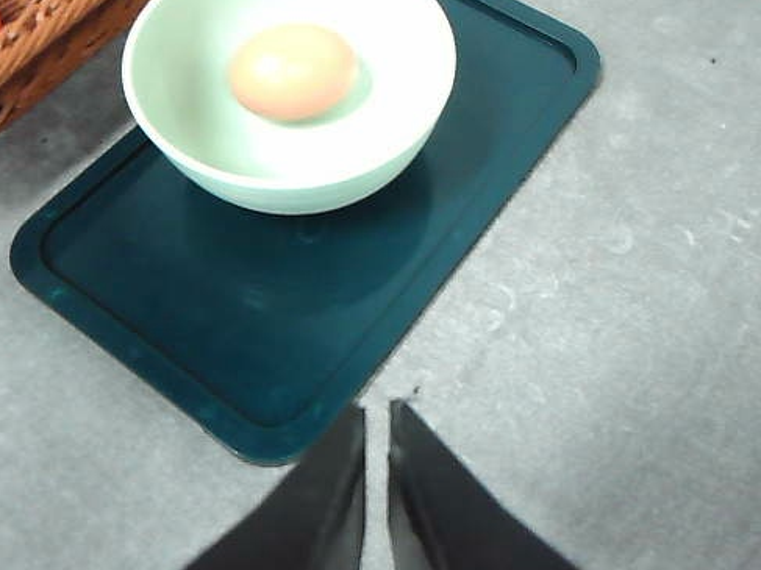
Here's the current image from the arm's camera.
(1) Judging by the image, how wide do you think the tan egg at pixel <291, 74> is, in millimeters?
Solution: 57 mm.
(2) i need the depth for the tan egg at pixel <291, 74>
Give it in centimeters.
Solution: 31.0 cm.
